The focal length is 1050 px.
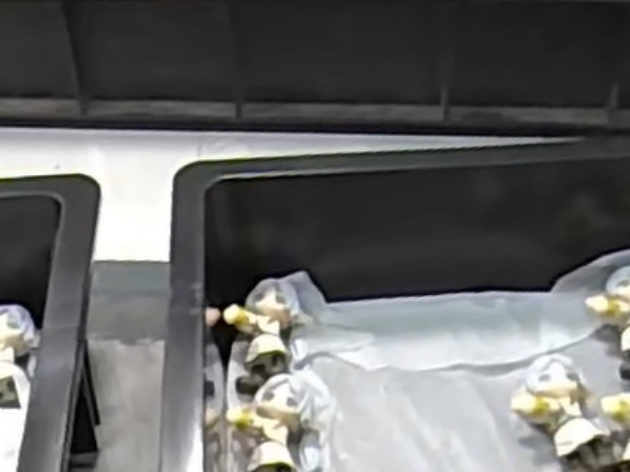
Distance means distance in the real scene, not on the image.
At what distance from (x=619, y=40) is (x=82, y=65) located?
32.3 cm

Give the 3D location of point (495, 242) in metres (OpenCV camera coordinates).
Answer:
(0.098, 0.003, 0.574)

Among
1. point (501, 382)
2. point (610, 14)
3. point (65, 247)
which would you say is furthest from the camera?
point (610, 14)

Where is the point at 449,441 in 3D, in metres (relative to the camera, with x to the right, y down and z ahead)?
(0.061, 0.093, 0.484)

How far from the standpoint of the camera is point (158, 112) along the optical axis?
678mm

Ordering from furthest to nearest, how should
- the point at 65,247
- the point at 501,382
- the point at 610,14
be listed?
the point at 610,14 → the point at 501,382 → the point at 65,247

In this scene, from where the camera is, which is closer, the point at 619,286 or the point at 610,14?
the point at 619,286

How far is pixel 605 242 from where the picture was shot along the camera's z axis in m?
0.56

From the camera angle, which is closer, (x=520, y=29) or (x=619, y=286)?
(x=619, y=286)

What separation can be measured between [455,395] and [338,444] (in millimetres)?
62

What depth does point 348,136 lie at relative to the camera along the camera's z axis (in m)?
0.67

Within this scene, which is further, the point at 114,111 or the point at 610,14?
the point at 114,111

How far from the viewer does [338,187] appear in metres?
0.61

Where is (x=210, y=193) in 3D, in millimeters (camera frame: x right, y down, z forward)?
(-49, -20, 494)

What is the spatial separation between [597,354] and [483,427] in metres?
0.08

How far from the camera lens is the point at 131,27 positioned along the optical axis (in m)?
0.63

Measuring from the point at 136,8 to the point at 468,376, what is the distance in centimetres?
29.4

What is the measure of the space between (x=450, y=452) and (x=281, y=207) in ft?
0.58

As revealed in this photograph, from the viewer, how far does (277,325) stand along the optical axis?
0.51 m

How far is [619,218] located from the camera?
1.881 ft

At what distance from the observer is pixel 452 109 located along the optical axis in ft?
2.15

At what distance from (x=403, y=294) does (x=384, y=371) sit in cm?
5.3

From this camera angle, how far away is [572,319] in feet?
1.76
